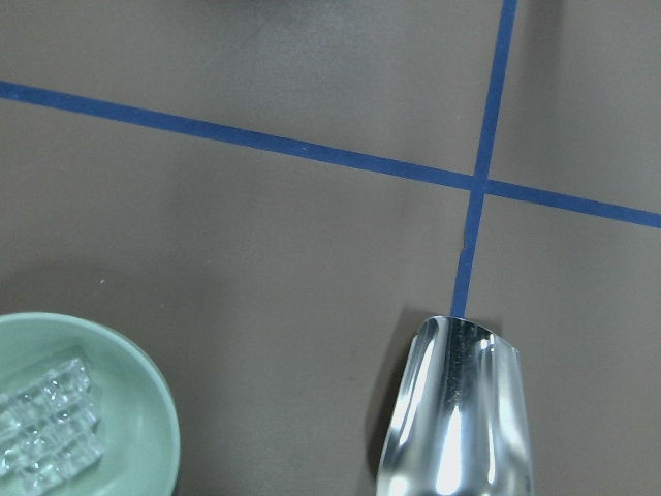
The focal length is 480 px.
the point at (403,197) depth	12 in
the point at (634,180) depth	13 in
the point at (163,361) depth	11 in
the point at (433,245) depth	12 in
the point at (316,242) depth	12 in
